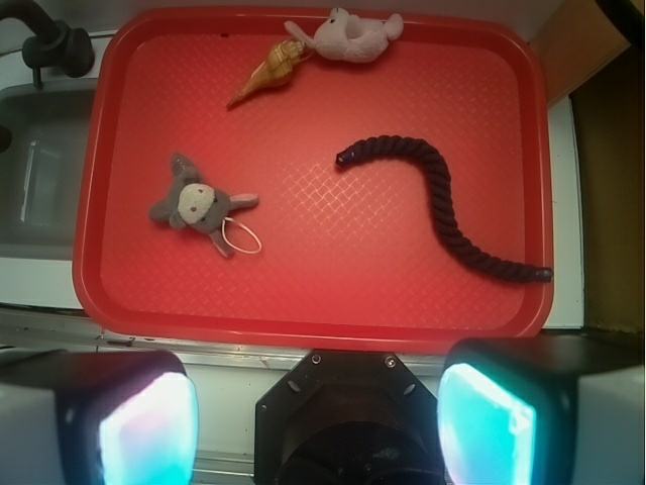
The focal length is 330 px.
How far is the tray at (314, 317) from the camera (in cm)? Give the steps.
Actual span: about 41.4 cm
Opposite edges: (85, 166), (549, 191)
Apparent span = sqrt((549 - 85)^2 + (191 - 166)^2) = 465 px
Distance from the camera = focal length * actual span / apparent span = 330 * 41.4 / 465 = 29.4 cm
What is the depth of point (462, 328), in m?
0.279
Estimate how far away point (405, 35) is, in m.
0.298
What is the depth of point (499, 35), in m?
0.289
